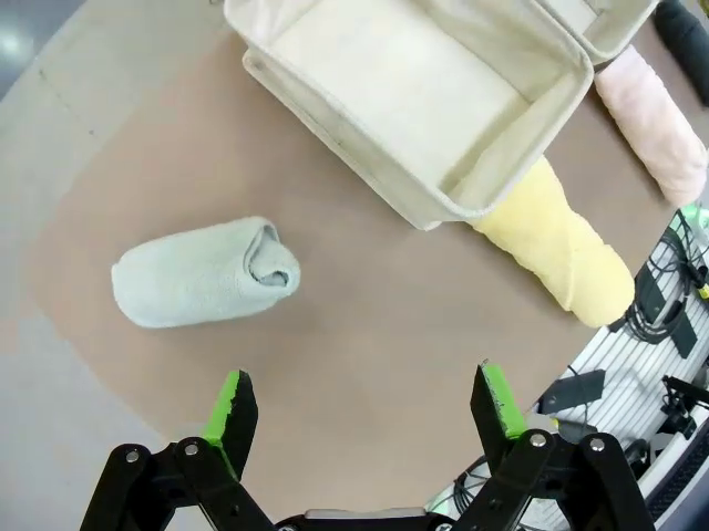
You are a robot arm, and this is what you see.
| the spot at pixel (286,324) depth (from camera) | 41.9 cm. |
| 3D distance between the spot at pixel (104,82) and the spot at pixel (401,292) | 133.0 cm. |
| farther of the spot at pixel (104,82) and the spot at pixel (316,157) | The spot at pixel (104,82). |
